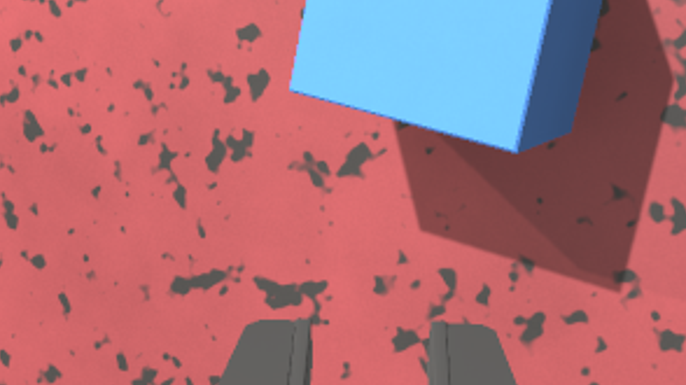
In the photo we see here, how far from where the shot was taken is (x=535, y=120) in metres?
0.174

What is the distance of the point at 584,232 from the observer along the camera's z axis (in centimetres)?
21.2

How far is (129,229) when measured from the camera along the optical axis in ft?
0.876

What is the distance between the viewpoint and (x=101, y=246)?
272mm

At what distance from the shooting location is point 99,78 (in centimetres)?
26.4

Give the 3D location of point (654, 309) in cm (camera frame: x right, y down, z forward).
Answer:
(6.9, 2.6, 20.8)

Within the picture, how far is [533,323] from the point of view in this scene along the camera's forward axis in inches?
8.67

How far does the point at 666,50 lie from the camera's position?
0.650ft

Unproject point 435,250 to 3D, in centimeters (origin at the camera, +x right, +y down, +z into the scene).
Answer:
(2.2, 1.4, 22.8)

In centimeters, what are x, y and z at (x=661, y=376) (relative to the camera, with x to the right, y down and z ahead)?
(7.1, 4.1, 20.9)

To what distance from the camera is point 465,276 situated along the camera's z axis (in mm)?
226

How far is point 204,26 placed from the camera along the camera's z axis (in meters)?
0.248
